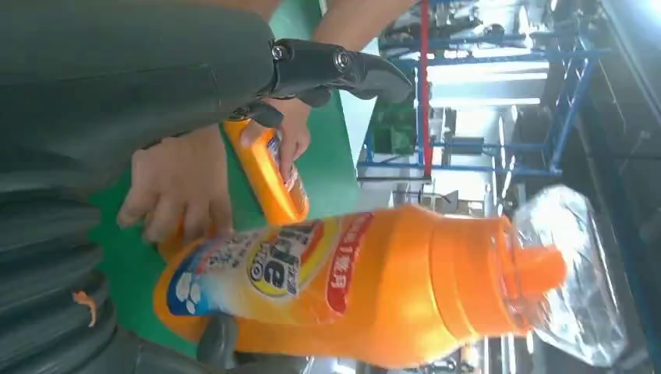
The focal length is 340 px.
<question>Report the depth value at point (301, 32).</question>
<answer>Roughly 72.0 cm</answer>
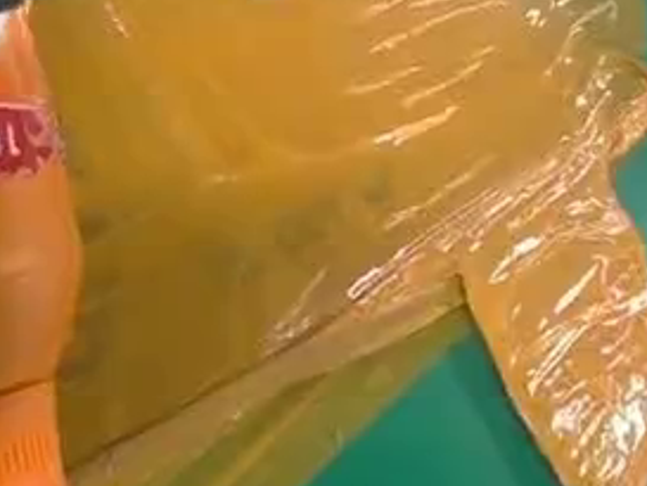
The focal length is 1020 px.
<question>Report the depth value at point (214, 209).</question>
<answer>Roughly 29.9 cm</answer>
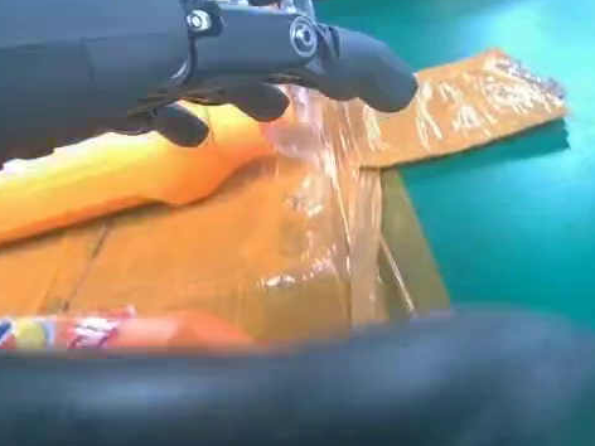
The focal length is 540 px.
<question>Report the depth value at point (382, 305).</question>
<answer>Roughly 22.9 cm</answer>
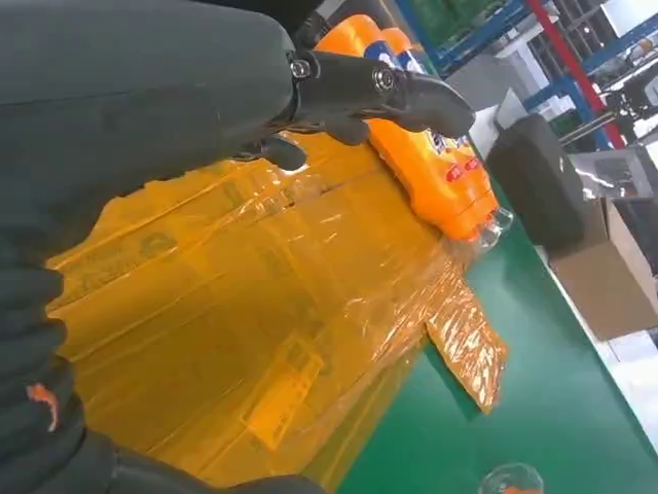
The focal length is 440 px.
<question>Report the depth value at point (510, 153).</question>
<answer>Roughly 78.6 cm</answer>
